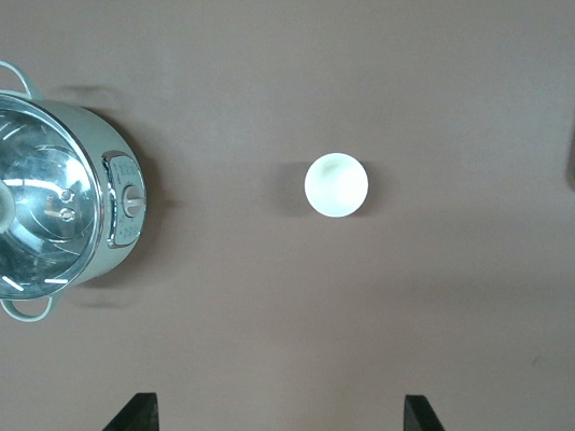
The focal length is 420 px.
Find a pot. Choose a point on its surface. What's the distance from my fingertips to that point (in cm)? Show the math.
Where the fingertips would meet: at (280, 417), depth ≈ 16.4 cm
Pot: at (53, 190), depth ≈ 54.5 cm
Ahead = object depth - fingertip depth = 54.5 - 16.4 = 38.1 cm
Right of the fingertips ≈ -32.4 cm
Down from the fingertips ≈ -15.4 cm
Total distance = √(ahead² + right² + down²) = √(38.1² + (-32.4)² + (-15.4)²) = 52.3 cm
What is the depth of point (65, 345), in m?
0.671
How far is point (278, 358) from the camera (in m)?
0.654
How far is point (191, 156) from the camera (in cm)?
59.4
